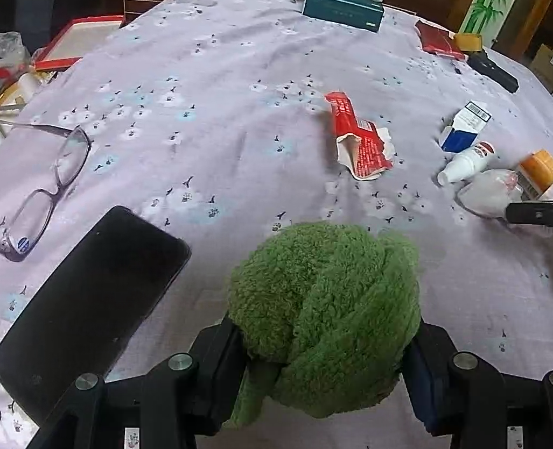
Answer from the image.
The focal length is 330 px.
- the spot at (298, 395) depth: 84 millimetres
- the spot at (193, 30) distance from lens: 427 millimetres
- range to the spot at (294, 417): 167 millimetres
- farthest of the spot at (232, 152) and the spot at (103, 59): the spot at (103, 59)
